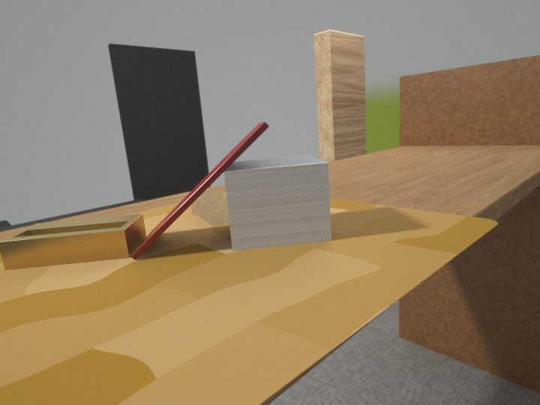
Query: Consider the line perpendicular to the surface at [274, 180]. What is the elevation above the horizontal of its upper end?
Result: Roughly 0°
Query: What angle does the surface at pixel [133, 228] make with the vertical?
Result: Roughly 1°
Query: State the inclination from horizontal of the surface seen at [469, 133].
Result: Roughly 90°
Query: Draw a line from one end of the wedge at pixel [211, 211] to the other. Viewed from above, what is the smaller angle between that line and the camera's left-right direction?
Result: Roughly 62°
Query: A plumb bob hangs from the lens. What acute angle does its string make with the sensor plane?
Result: Roughly 13°
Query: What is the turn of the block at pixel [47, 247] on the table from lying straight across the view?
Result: Roughly 4°
